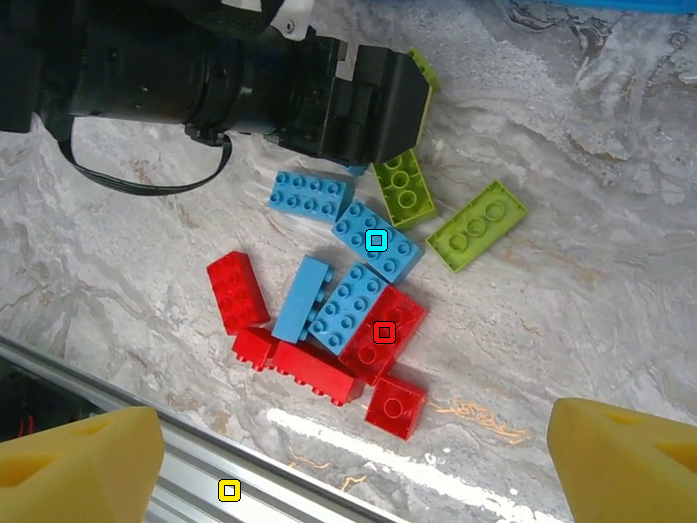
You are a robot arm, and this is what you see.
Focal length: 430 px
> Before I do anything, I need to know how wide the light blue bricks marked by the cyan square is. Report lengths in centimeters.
3.1 centimetres.
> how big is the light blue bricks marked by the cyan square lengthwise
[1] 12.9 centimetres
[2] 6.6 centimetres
2
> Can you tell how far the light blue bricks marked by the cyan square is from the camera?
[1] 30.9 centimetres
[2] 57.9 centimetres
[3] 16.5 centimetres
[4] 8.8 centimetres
1
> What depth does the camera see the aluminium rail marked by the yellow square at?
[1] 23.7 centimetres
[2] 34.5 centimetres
2
